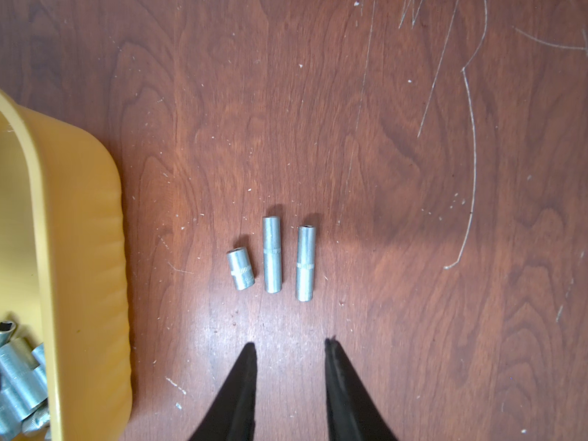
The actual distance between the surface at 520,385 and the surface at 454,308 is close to 6 cm.
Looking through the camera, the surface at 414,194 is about 15 cm away.
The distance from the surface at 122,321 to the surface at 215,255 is 8 cm.
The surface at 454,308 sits 16 cm from the camera.
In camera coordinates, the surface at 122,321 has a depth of 17 cm.
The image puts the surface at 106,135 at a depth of 18 cm.
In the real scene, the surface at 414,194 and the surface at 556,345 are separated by 12 cm, point to point.
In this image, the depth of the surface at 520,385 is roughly 16 cm.
